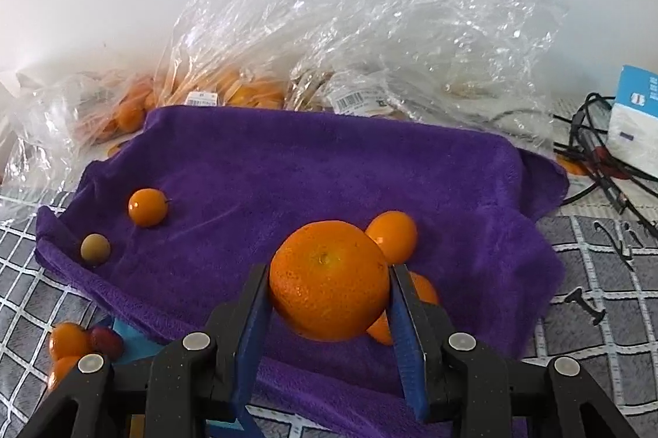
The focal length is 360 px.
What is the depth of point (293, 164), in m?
0.305
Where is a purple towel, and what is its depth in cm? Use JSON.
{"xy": [242, 176], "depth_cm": 30.1}
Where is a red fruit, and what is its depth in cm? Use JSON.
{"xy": [106, 341], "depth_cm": 17.8}
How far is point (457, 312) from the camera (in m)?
0.183
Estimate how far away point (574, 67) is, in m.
0.348
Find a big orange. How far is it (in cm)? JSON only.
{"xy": [329, 276], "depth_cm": 10.0}
